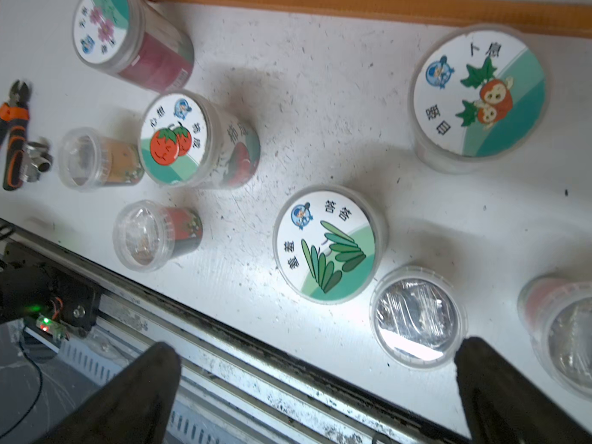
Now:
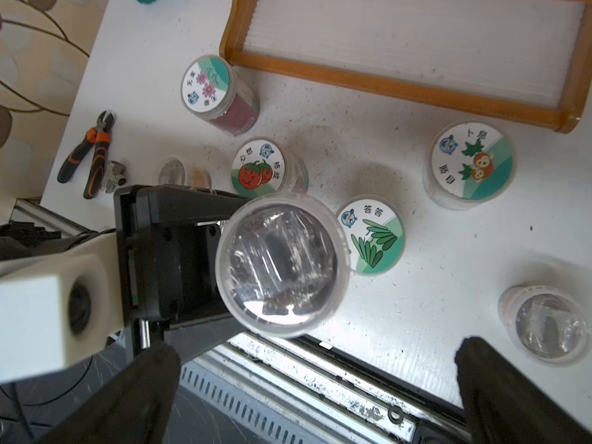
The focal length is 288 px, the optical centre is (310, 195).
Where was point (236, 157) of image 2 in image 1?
[146, 122]
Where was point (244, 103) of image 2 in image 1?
[164, 48]
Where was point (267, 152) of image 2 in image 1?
[183, 111]
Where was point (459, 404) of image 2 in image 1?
[465, 434]
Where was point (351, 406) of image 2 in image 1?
[327, 432]
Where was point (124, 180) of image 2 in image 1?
[46, 164]
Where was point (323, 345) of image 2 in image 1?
[291, 356]
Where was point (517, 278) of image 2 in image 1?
[547, 264]
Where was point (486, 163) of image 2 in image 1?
[500, 95]
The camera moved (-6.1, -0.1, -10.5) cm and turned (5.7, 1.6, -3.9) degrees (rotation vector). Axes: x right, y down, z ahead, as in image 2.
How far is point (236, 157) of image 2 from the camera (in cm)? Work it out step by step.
In image 1: (146, 122)
Lens distortion: small
Without the rotation = (146, 122) rotated by (-5.7, -1.6, 3.9) degrees = (143, 140)
Disparity in x = 143 - 236 = -93 px
Pixels from centre = 143 - 310 = -167 px
Depth = (focal length * move right - pixels from centre * move ahead) / disparity = (288 * (-6.1) - (-167) * (-10.5)) / (-93) = (-1756.8 - 1753.5) / (-93) = -3510.3 / (-93) = 37.7 cm
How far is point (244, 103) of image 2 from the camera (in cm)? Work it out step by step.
In image 1: (164, 48)
Lens distortion: small, but non-square pixels can throw off triangulation
Estimated depth ≈ 43.0 cm
